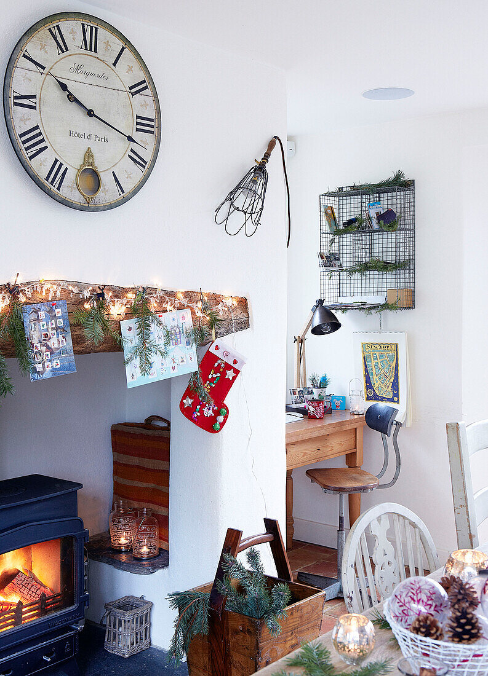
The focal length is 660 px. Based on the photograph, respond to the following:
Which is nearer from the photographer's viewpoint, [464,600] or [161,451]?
[464,600]

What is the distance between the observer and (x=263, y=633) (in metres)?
2.03

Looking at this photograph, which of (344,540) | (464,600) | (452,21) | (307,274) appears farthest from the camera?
(307,274)

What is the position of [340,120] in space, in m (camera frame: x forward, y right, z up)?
(3.82, 0.56, 1.26)

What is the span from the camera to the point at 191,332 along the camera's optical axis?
7.89 feet

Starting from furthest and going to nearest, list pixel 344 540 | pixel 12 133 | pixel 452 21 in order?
pixel 344 540, pixel 452 21, pixel 12 133

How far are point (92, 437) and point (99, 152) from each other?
155 cm

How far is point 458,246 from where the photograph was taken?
3625 millimetres

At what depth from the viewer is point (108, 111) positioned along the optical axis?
7.12 feet

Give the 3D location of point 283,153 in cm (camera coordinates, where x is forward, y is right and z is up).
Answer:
(282, 17, 79)

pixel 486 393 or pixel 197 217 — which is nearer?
pixel 197 217

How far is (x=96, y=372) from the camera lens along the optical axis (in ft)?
10.6

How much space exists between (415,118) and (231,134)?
1.55 metres

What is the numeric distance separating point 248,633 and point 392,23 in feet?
7.06

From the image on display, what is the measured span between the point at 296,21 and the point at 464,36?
2.25ft

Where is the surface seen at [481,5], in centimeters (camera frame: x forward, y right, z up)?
(227, 82, 114)

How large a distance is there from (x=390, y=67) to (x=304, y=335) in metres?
1.60

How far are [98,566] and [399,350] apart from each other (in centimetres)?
201

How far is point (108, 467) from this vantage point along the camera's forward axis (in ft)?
10.8

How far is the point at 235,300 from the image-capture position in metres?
2.66

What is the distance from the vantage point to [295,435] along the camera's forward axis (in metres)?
3.33

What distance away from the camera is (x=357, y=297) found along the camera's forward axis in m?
3.88

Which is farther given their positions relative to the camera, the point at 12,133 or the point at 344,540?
the point at 344,540
